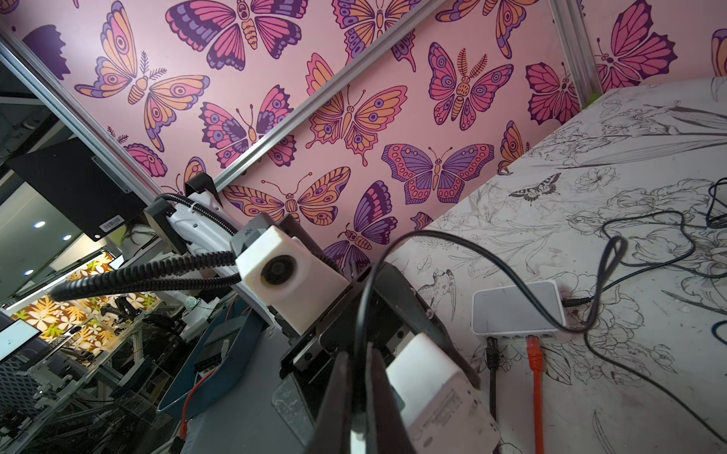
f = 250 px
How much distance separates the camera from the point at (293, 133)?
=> 24.6 inches
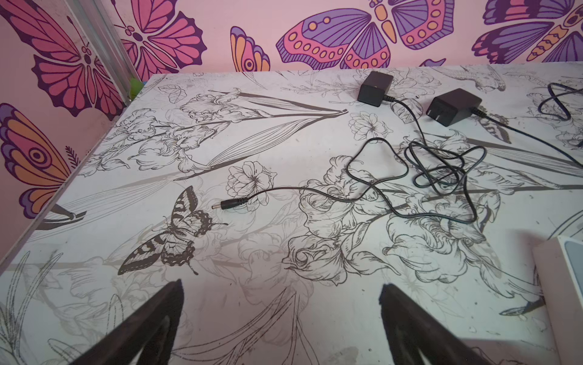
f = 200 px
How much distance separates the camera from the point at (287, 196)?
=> 8.3 inches
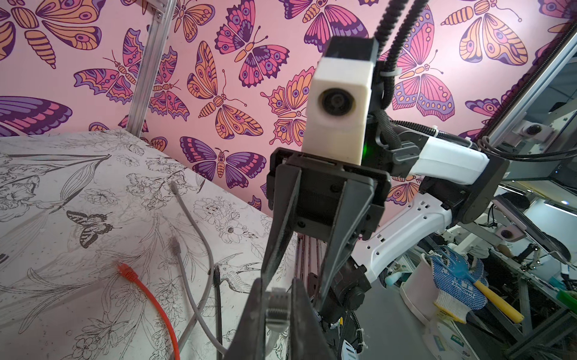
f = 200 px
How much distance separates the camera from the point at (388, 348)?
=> 18.4 inches
